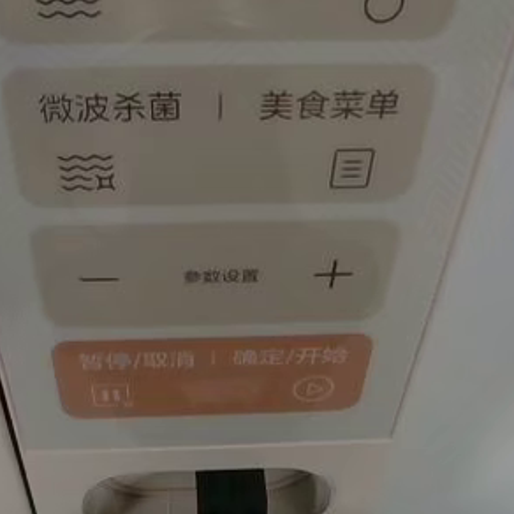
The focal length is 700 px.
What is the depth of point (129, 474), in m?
0.166
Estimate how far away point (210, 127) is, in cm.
9.6
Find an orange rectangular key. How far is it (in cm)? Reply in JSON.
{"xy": [212, 375], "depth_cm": 13.0}
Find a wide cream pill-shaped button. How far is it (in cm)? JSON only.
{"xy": [134, 499], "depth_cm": 17.3}
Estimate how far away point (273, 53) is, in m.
0.089
